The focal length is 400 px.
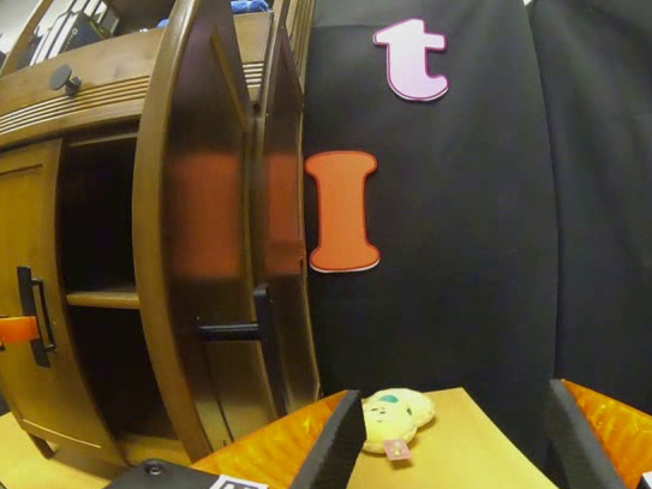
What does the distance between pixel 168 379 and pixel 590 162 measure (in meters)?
0.956

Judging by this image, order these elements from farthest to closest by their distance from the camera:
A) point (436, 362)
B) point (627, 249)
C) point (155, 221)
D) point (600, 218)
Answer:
point (436, 362)
point (600, 218)
point (627, 249)
point (155, 221)

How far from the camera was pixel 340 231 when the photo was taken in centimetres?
92.6

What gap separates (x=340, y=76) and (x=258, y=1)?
522 millimetres

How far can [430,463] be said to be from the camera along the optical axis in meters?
0.557

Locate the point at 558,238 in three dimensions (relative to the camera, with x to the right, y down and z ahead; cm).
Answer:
(59.0, -1.3, 85.0)

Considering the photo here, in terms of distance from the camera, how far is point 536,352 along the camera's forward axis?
85.4 cm

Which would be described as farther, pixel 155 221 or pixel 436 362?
pixel 436 362

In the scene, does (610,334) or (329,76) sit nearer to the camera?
(610,334)

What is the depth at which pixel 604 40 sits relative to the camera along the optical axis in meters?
0.643

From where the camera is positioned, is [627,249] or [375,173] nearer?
[627,249]

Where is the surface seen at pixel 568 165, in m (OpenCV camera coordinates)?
(0.602, -0.231, 0.809)

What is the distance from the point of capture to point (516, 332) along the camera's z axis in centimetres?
86.7

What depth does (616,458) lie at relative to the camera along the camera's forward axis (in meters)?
0.066

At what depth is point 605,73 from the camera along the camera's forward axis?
660 millimetres

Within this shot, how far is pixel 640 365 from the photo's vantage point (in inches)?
22.87

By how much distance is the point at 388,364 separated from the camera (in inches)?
36.54

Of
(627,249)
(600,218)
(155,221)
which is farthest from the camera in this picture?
(600,218)

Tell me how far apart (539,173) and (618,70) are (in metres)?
0.380

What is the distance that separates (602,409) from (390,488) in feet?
1.804

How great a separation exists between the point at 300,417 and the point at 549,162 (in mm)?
993

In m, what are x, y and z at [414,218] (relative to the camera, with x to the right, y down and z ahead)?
(0.215, -0.073, 0.913)

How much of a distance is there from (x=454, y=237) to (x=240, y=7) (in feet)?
2.421
